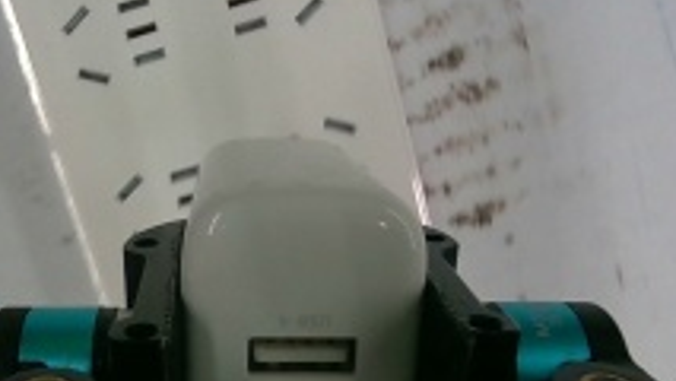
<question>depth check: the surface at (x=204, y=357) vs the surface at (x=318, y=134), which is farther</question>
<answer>The surface at (x=318, y=134).</answer>
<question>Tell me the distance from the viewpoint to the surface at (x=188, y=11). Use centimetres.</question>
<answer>Around 16.1cm.</answer>
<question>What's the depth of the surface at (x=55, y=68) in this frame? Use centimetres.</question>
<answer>Around 15.8cm.</answer>
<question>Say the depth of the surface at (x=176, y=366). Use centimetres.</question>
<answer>Around 7.9cm.</answer>
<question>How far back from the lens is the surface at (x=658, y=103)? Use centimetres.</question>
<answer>Around 21.5cm.</answer>
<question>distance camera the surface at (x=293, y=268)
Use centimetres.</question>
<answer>Around 8.2cm.</answer>
